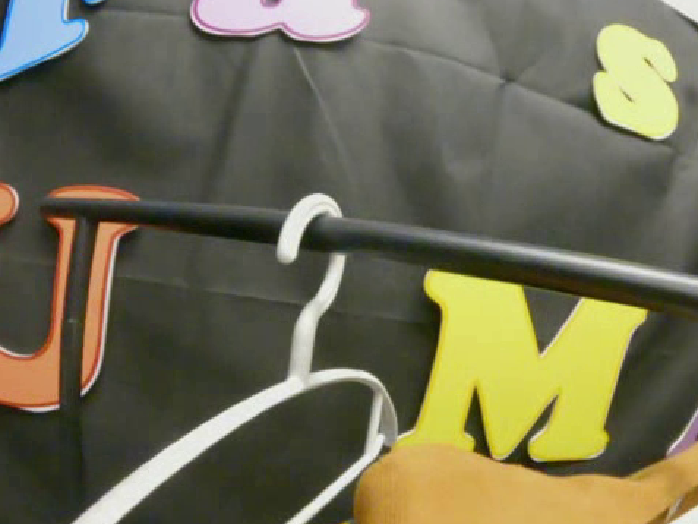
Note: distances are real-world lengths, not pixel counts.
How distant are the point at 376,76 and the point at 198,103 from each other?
206 millimetres

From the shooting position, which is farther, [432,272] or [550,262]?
[432,272]

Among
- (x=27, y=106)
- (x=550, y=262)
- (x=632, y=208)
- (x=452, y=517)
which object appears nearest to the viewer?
(x=452, y=517)

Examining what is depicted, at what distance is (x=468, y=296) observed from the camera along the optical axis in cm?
50.6

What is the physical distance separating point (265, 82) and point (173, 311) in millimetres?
305

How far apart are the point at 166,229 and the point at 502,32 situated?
0.545 m

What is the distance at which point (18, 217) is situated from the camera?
17.50 inches

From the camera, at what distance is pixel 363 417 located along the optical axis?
495 millimetres

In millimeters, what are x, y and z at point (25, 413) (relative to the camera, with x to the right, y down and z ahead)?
(-402, 191, 445)

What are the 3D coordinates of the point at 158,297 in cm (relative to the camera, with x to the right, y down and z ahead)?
(-20.5, 3.9, 47.4)

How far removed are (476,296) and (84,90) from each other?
1.761 ft

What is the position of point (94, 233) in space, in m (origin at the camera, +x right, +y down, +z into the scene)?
(-0.163, -0.025, 0.269)

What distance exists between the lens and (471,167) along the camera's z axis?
1.745 ft

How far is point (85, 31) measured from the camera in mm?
446

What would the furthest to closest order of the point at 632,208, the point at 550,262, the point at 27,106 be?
the point at 632,208 → the point at 27,106 → the point at 550,262

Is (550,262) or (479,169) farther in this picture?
(479,169)

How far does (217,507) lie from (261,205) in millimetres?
393

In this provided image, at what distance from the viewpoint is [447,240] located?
0.567ft

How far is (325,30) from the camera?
50.3cm

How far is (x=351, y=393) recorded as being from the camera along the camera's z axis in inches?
19.51

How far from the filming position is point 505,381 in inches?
20.30

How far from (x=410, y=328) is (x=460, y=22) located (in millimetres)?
455
